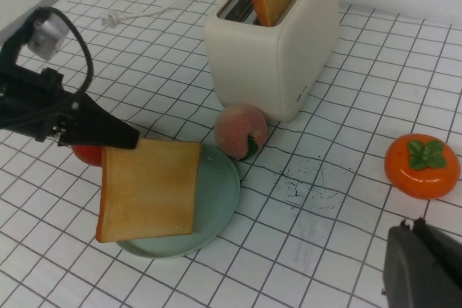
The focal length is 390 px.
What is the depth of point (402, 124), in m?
0.572
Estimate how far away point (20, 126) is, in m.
0.365
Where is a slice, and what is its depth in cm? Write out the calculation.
Location: (149, 172)
Edge pixels: (144, 237), (152, 139)
Span in the image = √((152 − 144)² + (237 − 139)²) = 98 px
Physical span ≈ 11.9 cm
Distance = focal length × physical span / span in the image = 390 × 11.9 / 98 = 47.4 cm
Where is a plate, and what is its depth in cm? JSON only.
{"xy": [217, 182], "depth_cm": 55.3}
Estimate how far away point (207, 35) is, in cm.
51.9
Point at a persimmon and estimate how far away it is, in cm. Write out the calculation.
Location: (421, 159)
Edge pixels: (408, 194), (436, 138)
Span in the image = √((436 − 408)² + (194 − 138)²) = 63 px
Physical span ≈ 7.7 cm
Distance = focal length × physical span / span in the image = 390 × 7.7 / 63 = 47.7 cm
